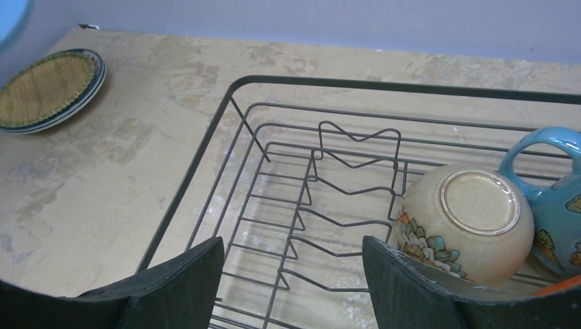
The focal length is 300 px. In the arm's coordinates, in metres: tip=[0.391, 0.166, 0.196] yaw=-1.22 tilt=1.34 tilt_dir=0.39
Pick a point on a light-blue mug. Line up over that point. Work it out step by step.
Light-blue mug: at (553, 200)
Going straight down, the gripper lands at: (323, 306)
Offset right in the picture ~ 0.194 m
Offset up in the picture ~ 0.056 m
Picture right, in the arm's axes = (cos(yaw), sin(yaw)) = (cos(-1.22), sin(-1.22)) = (0.344, -0.939)
Picture up, in the arm's axes = (-sin(yaw), cos(yaw)) = (0.939, 0.344)
Move = offset right * picture right + offset up * picture up = 0.194 * (0.344, -0.939) + 0.056 * (0.939, 0.344) = (0.119, -0.163) m
Target = tip + move = (0.391, 0.166) + (0.119, -0.163) = (0.510, 0.003) m
Length of the move = sqrt(0.119**2 + (-0.163)**2) = 0.202 m
Lined up to begin with (within 0.02 m)? 0.202 >= 0.02, so no
